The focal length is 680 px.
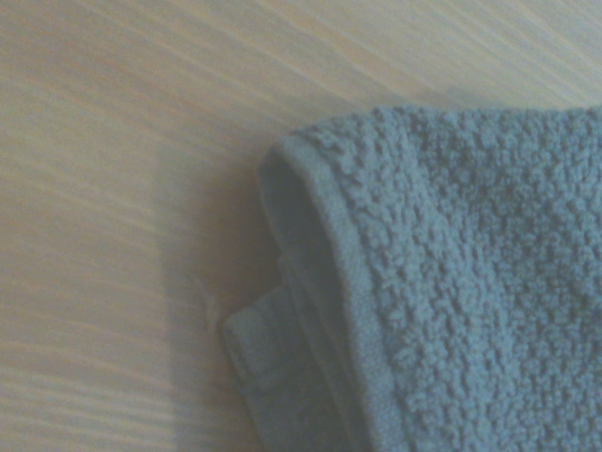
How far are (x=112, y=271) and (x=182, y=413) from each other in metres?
0.029

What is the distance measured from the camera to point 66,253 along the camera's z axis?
0.384 ft

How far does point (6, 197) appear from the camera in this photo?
11.4 cm

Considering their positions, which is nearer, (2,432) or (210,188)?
(2,432)

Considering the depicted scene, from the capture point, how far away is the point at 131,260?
0.123 metres

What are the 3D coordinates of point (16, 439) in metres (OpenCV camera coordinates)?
(-0.046, 0.034, 0.108)

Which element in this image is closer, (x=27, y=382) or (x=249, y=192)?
(x=27, y=382)

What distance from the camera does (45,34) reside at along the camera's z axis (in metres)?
0.122

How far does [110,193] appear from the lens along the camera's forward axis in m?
0.123

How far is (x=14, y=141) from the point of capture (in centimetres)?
11.6

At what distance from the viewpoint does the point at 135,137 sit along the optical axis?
0.419 ft

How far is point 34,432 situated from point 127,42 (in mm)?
73

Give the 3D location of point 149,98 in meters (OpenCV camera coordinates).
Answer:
(-0.029, -0.024, 0.131)

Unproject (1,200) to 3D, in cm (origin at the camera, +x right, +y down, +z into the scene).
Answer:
(-5.0, -0.4, 11.3)

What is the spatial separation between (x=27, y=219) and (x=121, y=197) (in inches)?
0.67

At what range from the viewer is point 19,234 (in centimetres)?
11.4

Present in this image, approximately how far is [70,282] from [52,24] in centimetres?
4.7

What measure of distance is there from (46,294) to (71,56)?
4.3 cm

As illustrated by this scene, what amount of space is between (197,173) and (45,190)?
2.9 centimetres

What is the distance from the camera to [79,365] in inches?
4.54
